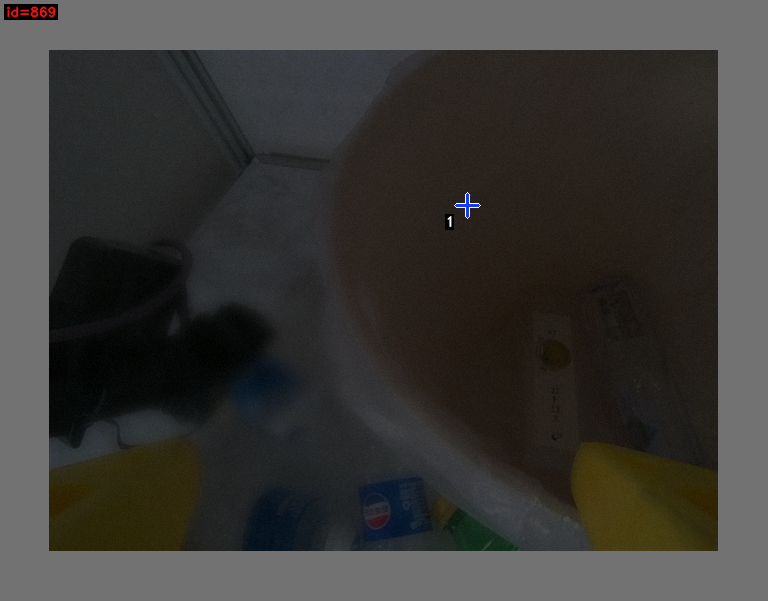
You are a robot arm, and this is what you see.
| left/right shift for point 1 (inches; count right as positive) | 2.2 |
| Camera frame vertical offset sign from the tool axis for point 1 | up |
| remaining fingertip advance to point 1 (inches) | 8.5 |
